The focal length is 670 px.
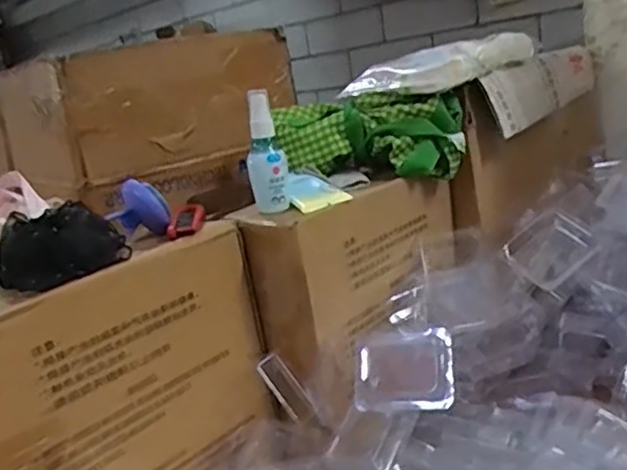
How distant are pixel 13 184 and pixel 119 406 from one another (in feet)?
1.127

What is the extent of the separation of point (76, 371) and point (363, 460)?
263mm

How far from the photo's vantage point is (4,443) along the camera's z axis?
0.497m

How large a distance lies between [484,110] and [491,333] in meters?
0.272

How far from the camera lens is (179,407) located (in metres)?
0.615

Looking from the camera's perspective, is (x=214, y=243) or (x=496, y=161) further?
(x=496, y=161)

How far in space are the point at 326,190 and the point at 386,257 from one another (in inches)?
3.91

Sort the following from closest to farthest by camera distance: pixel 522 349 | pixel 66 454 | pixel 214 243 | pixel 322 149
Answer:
pixel 66 454 < pixel 214 243 < pixel 522 349 < pixel 322 149

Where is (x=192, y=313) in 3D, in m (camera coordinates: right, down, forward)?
(-0.113, 0.073, 0.622)

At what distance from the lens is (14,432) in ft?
1.642

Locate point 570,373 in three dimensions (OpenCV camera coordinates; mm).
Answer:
(273, 147, 711)

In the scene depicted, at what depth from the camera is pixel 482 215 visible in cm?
82.9

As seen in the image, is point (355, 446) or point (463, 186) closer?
point (355, 446)

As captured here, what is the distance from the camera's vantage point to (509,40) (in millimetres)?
802

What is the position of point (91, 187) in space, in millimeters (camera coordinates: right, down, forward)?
(-262, -56, 792)

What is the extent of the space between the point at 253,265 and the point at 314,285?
7.0cm

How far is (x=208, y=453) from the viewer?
63.5cm

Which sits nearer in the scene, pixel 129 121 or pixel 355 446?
pixel 355 446

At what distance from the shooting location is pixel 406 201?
766mm

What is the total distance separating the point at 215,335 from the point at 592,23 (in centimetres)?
74.9

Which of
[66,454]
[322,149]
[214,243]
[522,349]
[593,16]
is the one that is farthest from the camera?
[593,16]

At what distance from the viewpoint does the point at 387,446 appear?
603 millimetres

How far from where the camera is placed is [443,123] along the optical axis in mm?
750
